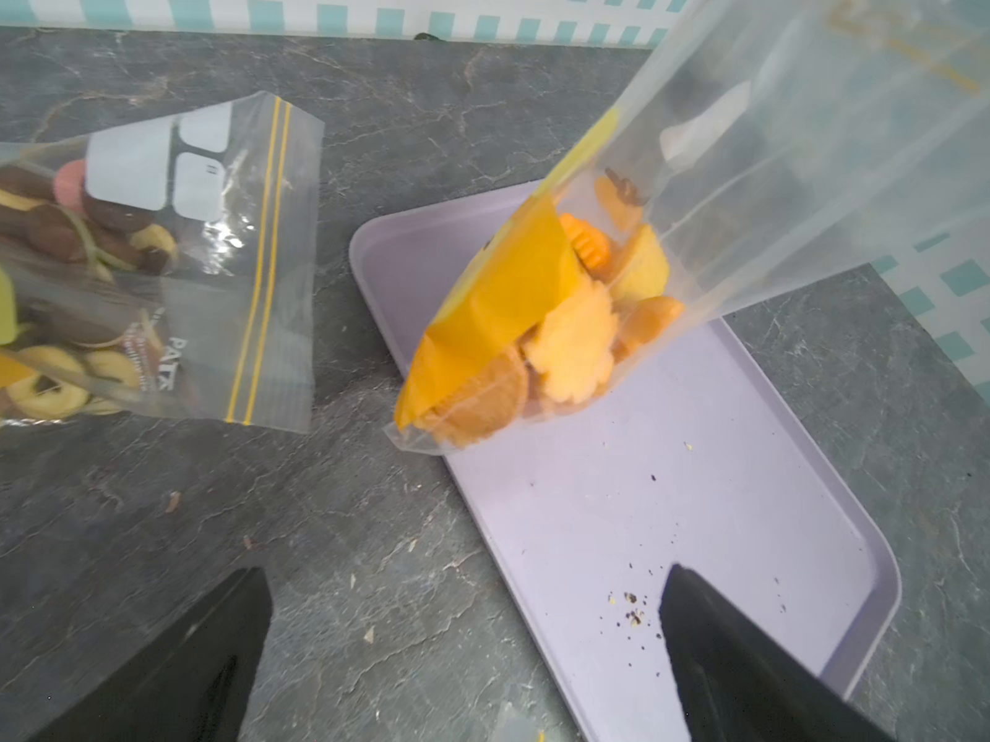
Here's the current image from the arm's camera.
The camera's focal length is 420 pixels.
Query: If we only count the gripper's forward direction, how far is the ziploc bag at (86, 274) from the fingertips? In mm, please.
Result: 103 millimetres
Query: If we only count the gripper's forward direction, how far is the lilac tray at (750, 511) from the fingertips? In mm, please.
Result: 151 millimetres
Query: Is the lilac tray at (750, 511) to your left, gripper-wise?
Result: no
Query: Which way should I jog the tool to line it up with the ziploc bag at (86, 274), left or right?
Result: left
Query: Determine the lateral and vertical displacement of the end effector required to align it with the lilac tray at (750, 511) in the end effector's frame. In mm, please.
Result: right: 201 millimetres, then down: 132 millimetres
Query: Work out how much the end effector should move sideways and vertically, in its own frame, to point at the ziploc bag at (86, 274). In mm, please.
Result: left: 153 millimetres, then up: 41 millimetres
